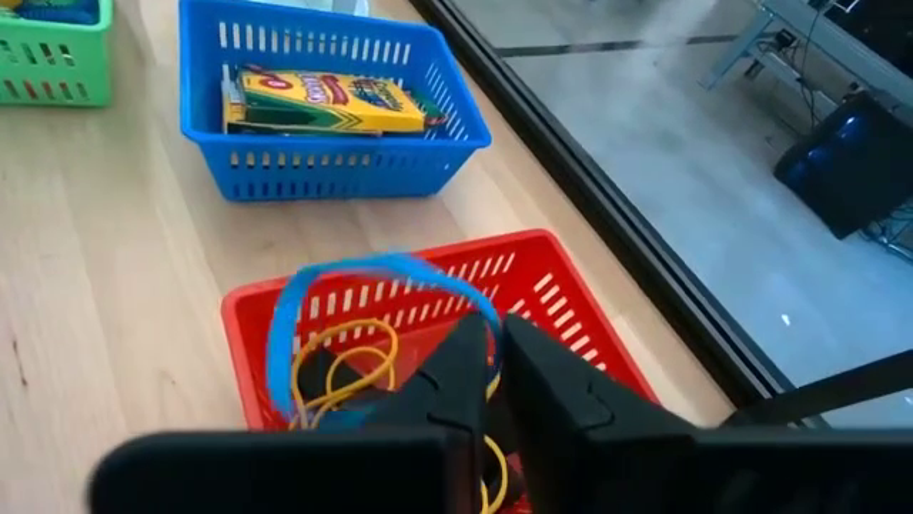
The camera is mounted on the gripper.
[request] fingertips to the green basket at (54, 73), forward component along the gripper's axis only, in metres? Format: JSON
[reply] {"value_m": 0.151}
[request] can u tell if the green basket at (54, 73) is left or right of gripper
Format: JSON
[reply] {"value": "left"}
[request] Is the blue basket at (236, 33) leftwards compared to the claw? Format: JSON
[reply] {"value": true}
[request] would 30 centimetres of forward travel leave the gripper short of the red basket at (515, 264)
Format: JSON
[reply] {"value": false}
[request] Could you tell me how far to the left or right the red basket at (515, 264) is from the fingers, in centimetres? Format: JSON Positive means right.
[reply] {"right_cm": 2.1}
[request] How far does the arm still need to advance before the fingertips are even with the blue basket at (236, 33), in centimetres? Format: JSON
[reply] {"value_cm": 20.4}
